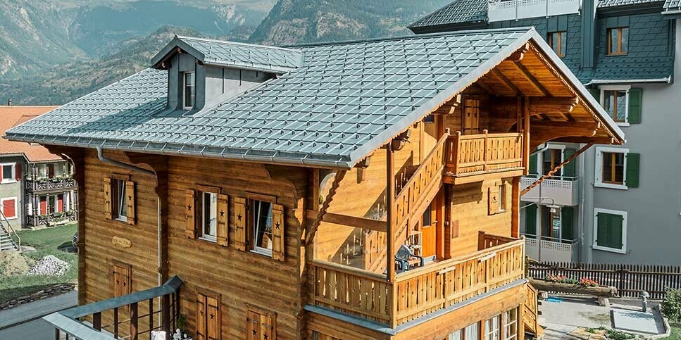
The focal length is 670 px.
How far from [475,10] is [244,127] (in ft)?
90.4

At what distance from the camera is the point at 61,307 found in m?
27.5

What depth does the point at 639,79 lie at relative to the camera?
30848 mm

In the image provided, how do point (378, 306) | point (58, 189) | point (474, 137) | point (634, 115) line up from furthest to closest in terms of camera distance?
point (58, 189) > point (634, 115) > point (474, 137) > point (378, 306)

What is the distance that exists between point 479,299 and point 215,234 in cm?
621

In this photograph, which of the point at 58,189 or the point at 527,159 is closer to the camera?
the point at 527,159

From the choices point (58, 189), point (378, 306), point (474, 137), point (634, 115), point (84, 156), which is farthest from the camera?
point (58, 189)

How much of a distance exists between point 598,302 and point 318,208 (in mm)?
17858

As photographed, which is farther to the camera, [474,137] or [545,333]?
[545,333]

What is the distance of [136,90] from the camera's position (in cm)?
1961

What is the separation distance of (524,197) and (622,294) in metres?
8.01

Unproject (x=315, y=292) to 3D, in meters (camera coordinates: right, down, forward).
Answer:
(-0.50, 2.46, 13.39)

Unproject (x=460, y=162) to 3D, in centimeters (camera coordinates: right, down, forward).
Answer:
(259, -17, 1439)

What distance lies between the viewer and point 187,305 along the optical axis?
16405 mm

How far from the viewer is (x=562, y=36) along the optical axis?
34.2m

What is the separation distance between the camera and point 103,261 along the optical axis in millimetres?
19309

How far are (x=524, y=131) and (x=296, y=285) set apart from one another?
7.12 meters

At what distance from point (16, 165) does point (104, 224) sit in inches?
1467

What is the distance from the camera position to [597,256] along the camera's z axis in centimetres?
3333

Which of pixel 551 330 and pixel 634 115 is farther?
pixel 634 115

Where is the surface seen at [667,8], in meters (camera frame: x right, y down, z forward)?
(14.72, -7.29, 30.14)

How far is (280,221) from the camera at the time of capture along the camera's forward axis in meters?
13.6

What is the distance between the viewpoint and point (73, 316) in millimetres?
14769
